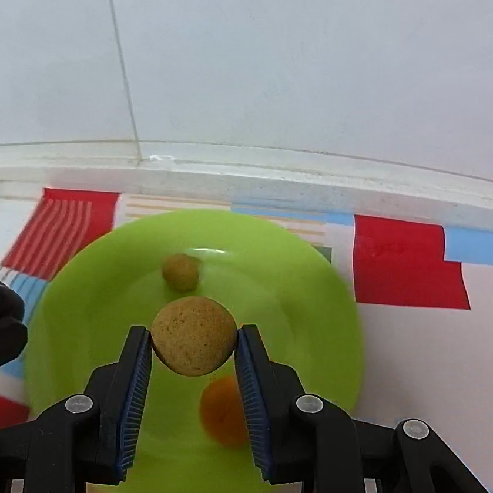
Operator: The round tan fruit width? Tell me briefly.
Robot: About 26 millimetres.
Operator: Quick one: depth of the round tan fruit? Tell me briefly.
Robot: Looks like 108 millimetres.
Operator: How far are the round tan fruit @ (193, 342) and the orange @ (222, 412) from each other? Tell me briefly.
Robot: About 81 millimetres apart.
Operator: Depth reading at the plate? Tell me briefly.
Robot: Close to 235 millimetres.
